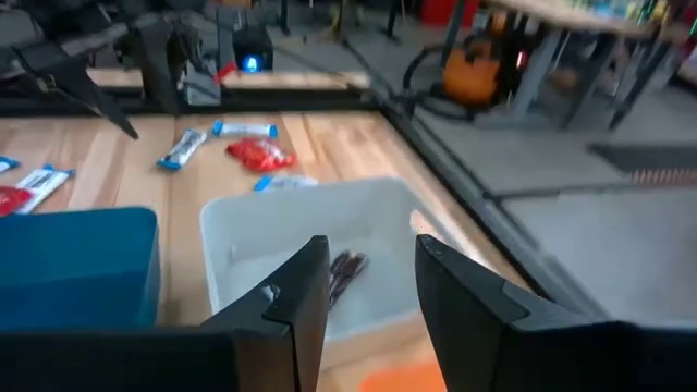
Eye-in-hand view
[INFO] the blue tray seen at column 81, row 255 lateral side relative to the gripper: Left.
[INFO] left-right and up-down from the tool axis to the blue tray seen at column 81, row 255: Left 234 mm, down 97 mm.
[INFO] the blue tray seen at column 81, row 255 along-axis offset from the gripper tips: 162 mm.
